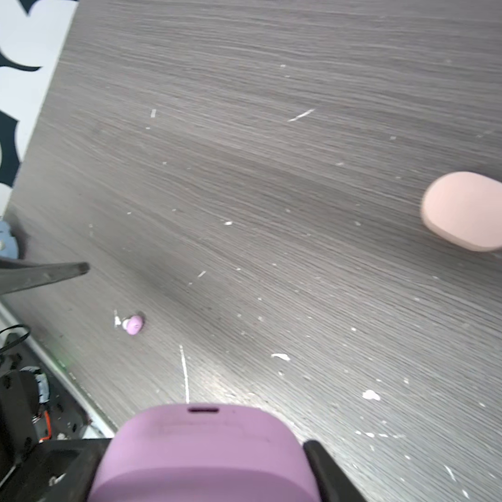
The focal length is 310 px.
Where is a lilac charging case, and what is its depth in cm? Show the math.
Pixel: (206, 474)
Edge pixels: (94, 478), (315, 478)
Span in the image = 315 - 94 = 221 px
True span ~ 5.3 cm
Distance from the camera = focal length * true span / span in the image = 310 * 5.3 / 221 = 7.4 cm
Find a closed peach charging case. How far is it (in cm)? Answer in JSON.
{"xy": [475, 211], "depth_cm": 20.8}
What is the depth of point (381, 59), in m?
0.267
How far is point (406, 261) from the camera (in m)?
0.244
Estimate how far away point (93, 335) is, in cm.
40.3
